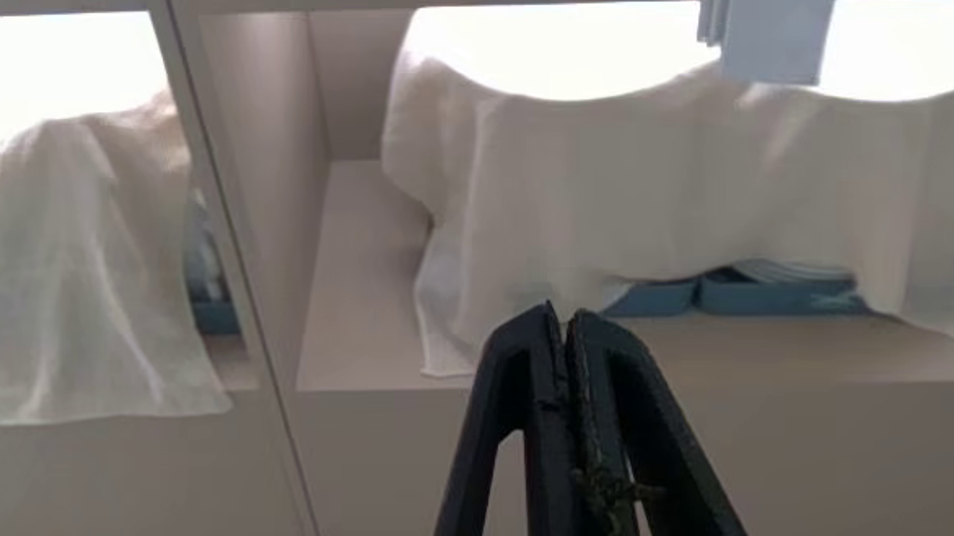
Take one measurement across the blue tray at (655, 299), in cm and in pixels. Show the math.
Physical size ≈ 8.4 cm
Edge pixels: (610, 304), (694, 295)
Size in pixels = √((694 - 610)² + (304 - 295)²) = 84 px
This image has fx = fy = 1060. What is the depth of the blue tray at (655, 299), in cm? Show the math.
Depth = focal length × physical size / size in pixels = 1060 × 8.4 / 84 = 106.0 cm
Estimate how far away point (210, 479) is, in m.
1.117
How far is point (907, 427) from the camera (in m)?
1.037
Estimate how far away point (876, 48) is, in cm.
87.3
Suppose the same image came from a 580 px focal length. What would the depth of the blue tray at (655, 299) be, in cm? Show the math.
Depth = focal length × physical size / size in pixels = 580 × 8.4 / 84 = 58.0 cm
